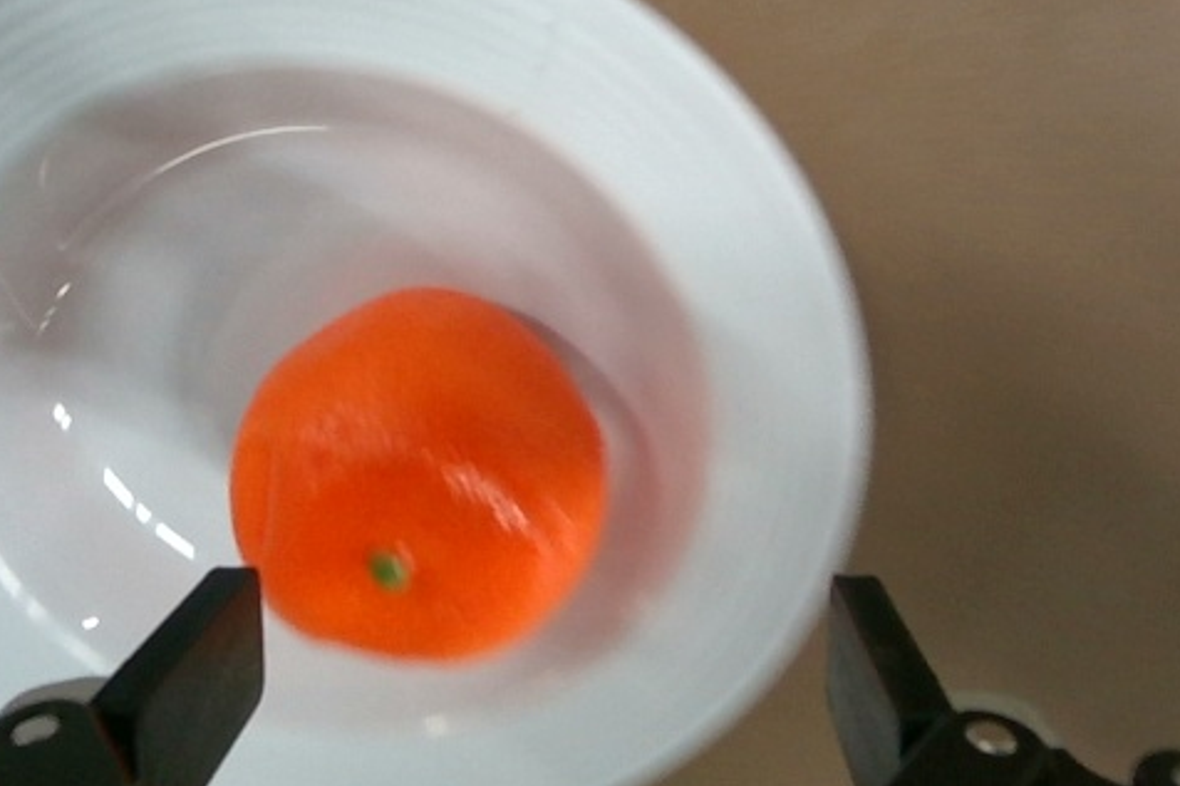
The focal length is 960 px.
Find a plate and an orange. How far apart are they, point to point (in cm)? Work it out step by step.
Plate: pixel (184, 117), depth: about 18.7 cm
Orange: pixel (420, 457), depth: about 16.8 cm
Difference in the image plane: about 8.0 cm
Depth difference = 18.7 - 16.8 = 1.9 cm
Straight-line distance = sqrt(difference in the image plane^2 + depth difference^2) = sqrt(8.0^2 + 1.9^2) = 8.2 cm
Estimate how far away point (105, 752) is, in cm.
10.2
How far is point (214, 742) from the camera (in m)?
0.134
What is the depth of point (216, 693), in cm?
13.4
